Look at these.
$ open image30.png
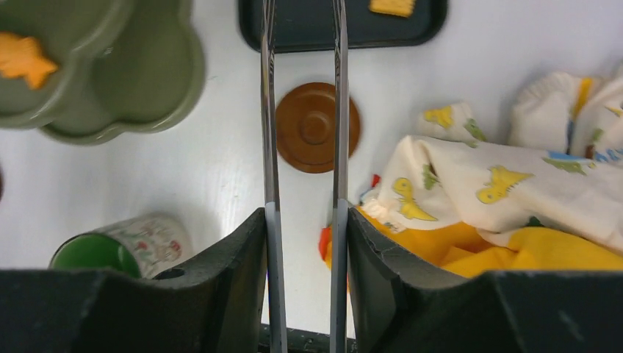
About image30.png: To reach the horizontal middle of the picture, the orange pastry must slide right.
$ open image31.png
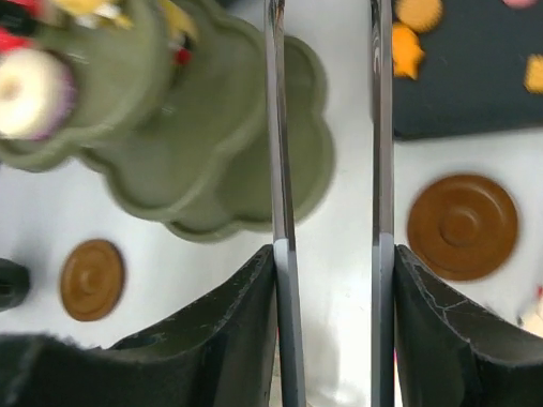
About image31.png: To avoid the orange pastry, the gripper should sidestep left.
